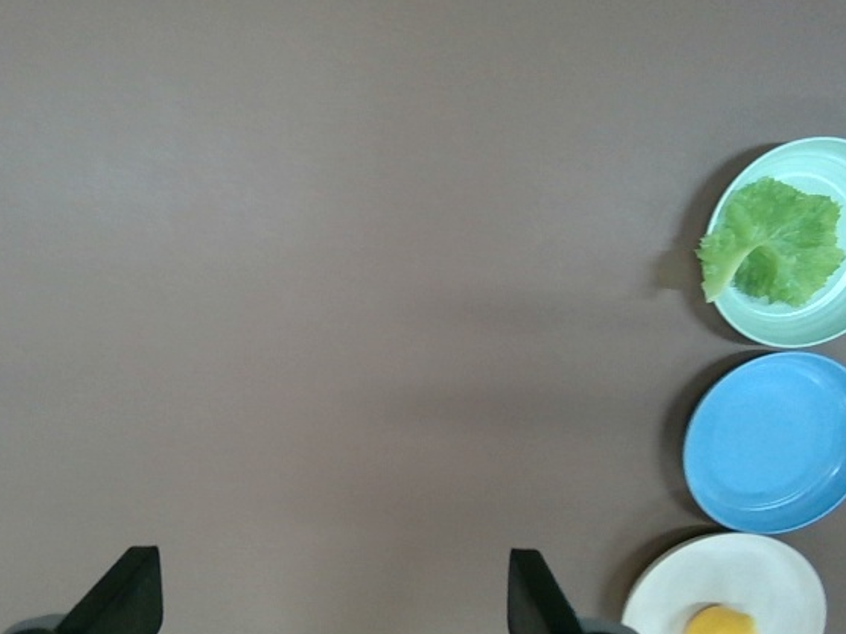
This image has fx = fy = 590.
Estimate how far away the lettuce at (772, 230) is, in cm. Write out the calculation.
Actual size ≈ 11.6 cm
Edge pixels: (768, 302), (775, 180)
Size in the image = √((775 − 768)² + (302 − 180)²) = 122 px
Depth = focal length × actual size ÷ size in the image = 590 × 11.6 ÷ 122 = 56.1 cm
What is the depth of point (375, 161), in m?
0.55
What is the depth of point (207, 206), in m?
0.56
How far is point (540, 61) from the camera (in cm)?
54.1
